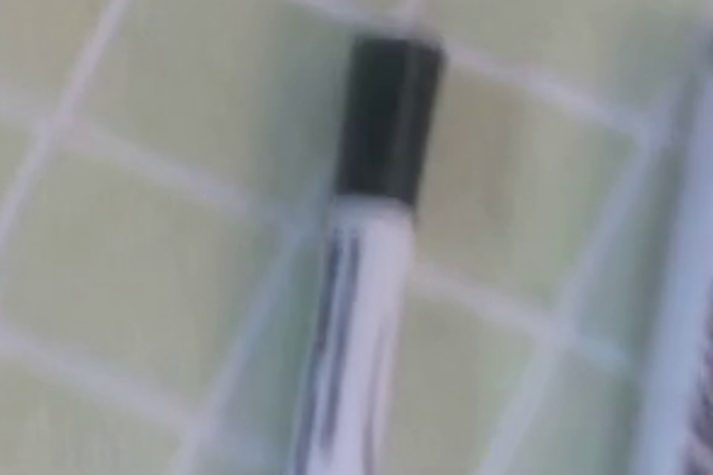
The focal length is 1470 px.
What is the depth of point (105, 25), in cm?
26.5
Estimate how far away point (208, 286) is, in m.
0.256
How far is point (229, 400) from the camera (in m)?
0.253
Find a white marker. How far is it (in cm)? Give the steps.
Pixel: (341, 410)
Endpoints: (290, 458), (372, 472)
Span in the image = sqrt((372 - 290)^2 + (472 - 458)^2) = 83 px
Actual span: about 1.4 cm
Distance from the camera = focal length * actual span / span in the image = 1470 * 1.4 / 83 = 24.8 cm
